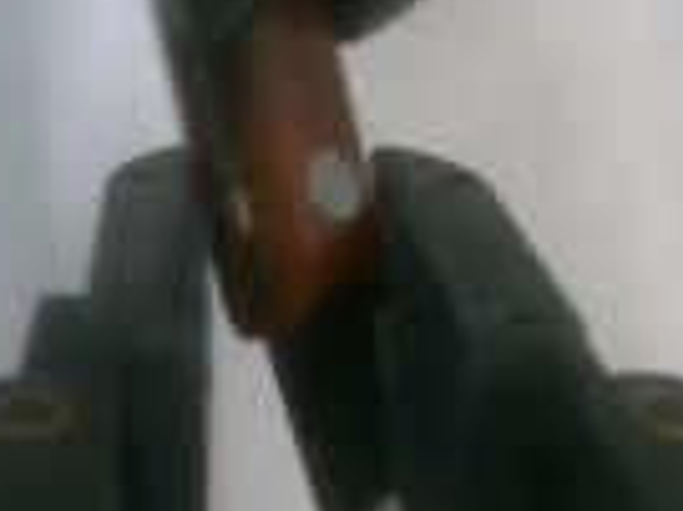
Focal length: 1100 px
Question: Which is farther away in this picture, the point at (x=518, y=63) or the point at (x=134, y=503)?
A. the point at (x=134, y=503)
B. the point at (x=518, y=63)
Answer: B

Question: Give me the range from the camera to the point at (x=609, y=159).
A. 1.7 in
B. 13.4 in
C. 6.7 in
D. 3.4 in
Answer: C

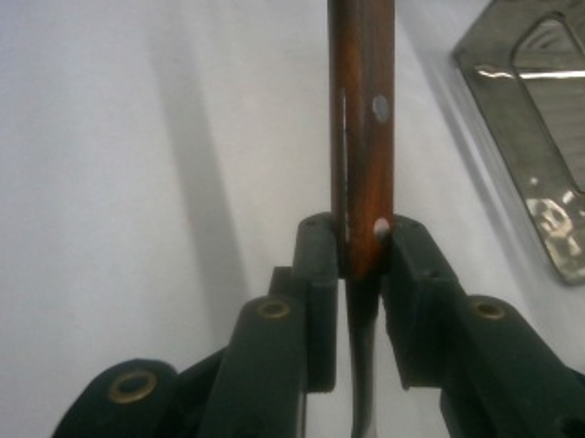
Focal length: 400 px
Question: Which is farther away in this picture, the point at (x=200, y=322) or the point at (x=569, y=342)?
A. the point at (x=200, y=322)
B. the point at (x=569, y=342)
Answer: B

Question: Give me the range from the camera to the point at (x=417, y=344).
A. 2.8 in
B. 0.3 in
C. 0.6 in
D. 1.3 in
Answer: A

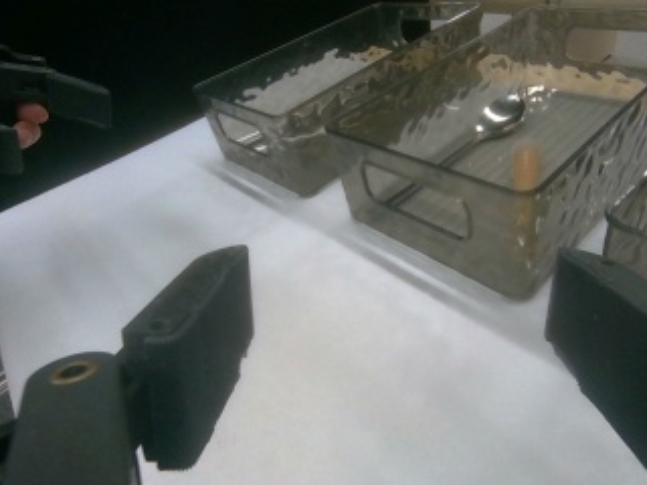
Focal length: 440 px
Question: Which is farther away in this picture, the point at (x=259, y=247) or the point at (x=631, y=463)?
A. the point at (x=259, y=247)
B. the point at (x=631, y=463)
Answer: A

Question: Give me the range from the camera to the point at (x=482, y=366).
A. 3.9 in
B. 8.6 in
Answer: B

